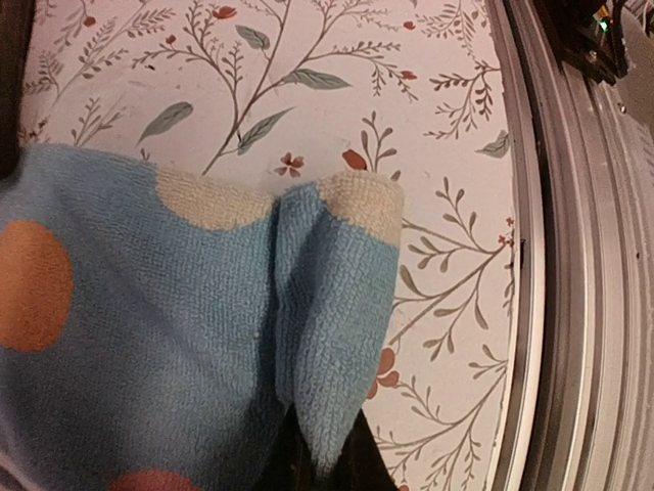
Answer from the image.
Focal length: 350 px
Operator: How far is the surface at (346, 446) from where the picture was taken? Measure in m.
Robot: Estimated at 0.071 m.
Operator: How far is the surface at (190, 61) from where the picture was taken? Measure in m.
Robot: Estimated at 0.137 m.
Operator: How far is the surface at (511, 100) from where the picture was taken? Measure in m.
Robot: Estimated at 0.166 m.
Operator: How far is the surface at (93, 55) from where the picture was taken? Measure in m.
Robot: Estimated at 0.130 m.
